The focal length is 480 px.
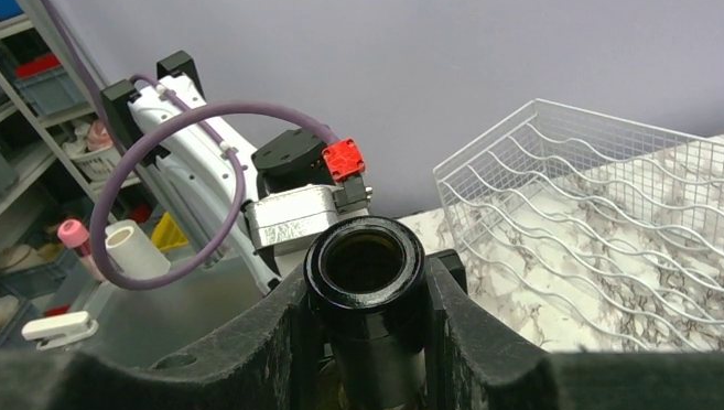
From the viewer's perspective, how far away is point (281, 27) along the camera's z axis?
0.677 meters

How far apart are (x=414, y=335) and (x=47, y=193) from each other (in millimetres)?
3118

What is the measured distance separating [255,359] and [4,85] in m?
2.488

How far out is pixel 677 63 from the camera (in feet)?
2.262

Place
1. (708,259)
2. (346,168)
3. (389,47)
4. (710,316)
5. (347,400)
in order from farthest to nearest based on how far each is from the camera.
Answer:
(389,47) > (708,259) > (710,316) > (346,168) > (347,400)

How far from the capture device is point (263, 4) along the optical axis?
0.660 m

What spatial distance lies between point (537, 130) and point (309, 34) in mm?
383

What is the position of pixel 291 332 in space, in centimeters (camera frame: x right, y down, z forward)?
(-1.3, 2.3, 8.9)

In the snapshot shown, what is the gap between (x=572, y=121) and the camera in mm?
747

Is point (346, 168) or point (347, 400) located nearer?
point (347, 400)

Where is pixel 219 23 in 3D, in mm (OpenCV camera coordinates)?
(-196, -252, 676)

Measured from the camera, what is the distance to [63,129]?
2.294 meters

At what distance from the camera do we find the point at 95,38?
27.21 inches

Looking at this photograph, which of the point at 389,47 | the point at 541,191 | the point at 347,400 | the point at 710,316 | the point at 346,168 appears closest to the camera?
the point at 347,400

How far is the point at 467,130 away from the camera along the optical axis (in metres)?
0.763

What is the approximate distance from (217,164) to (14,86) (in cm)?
219.0

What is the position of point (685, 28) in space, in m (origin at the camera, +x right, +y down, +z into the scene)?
(0.471, -0.257, 0.660)

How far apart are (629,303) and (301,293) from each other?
53.8 centimetres

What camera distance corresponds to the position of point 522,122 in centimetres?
74.6

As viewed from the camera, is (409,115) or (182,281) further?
(182,281)

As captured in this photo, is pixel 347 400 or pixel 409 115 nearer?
pixel 347 400

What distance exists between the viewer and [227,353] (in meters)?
0.078

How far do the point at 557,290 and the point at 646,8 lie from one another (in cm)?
42.1
